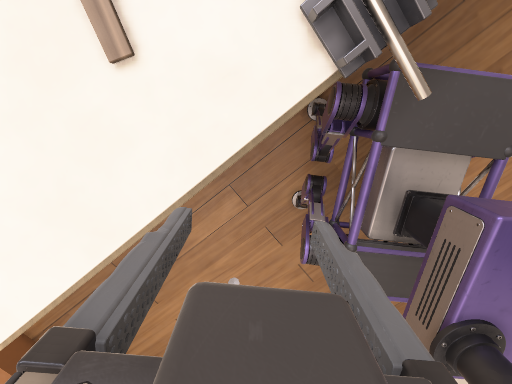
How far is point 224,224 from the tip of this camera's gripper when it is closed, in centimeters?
108.3

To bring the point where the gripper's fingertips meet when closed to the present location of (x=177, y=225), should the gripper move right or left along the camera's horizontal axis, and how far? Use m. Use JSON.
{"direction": "left", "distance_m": 0.041}

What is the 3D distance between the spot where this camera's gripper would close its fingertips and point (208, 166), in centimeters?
24.0

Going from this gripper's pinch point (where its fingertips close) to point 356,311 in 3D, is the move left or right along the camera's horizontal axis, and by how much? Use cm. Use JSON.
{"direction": "right", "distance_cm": 4.1}

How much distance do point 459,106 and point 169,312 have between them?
1533 millimetres

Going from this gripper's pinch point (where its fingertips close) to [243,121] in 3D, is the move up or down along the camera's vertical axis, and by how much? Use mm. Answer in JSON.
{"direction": "up", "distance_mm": 127}

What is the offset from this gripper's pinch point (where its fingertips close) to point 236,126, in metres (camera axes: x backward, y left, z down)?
(-0.202, 0.027, -0.120)

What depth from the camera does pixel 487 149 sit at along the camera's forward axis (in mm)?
568

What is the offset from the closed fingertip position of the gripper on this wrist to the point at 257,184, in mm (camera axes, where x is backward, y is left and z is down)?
(-1000, -9, -58)

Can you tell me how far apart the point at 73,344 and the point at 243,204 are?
3.724ft

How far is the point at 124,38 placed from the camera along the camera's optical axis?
1.064 ft

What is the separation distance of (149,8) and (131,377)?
405 millimetres

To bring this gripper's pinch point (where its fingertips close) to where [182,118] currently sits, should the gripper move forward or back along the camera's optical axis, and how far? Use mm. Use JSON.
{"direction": "forward", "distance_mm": 198}

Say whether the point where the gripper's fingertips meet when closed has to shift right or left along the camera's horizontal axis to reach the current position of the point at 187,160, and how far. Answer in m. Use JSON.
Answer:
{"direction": "left", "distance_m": 0.104}

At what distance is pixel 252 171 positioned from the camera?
1148 millimetres

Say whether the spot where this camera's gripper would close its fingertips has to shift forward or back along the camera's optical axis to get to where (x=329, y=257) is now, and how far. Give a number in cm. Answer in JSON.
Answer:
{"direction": "back", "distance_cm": 3.6}

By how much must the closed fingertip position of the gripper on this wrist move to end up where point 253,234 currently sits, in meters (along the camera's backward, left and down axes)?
(-1.080, 0.010, 0.191)

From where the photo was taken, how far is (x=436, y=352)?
313mm

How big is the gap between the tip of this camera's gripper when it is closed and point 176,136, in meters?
0.260

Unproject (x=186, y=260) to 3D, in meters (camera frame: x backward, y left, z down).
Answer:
(-1.292, 0.363, 0.358)
